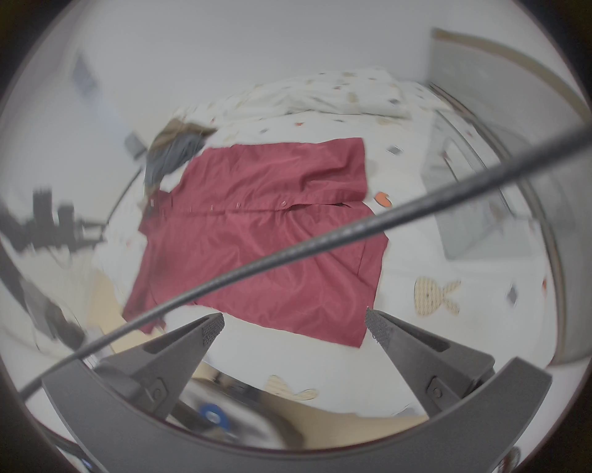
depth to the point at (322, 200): 28 centimeters.
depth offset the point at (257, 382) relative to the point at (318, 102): -29 centimeters.
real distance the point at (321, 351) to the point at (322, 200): 24 centimeters.
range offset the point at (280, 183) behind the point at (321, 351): 13 centimeters.
